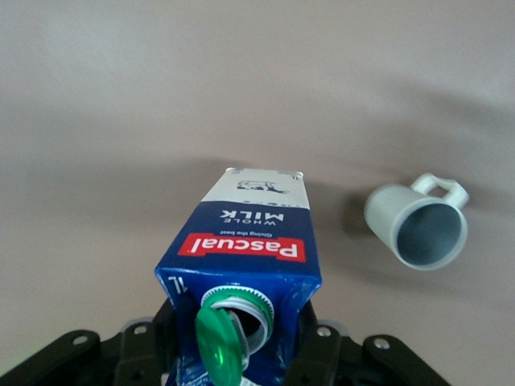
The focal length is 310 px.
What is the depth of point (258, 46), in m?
0.381
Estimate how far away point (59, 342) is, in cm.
10.5
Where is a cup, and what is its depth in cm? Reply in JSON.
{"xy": [433, 231], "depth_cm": 38.5}
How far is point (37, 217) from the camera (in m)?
0.427
